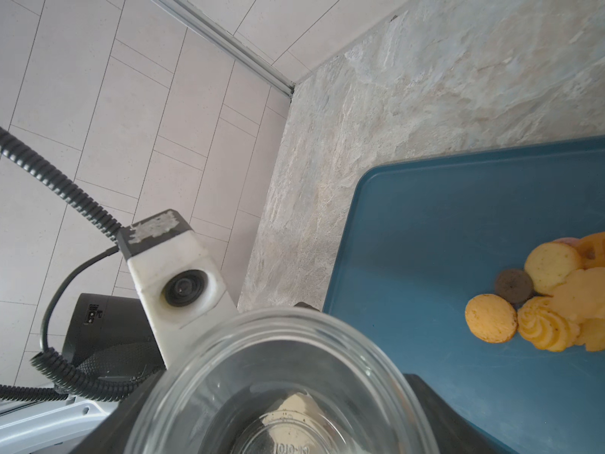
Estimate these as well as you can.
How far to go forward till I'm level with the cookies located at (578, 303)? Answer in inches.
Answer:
3
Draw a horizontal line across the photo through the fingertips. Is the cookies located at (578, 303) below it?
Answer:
no
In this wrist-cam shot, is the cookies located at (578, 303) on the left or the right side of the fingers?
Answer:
right
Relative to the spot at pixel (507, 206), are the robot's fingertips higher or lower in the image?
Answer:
lower
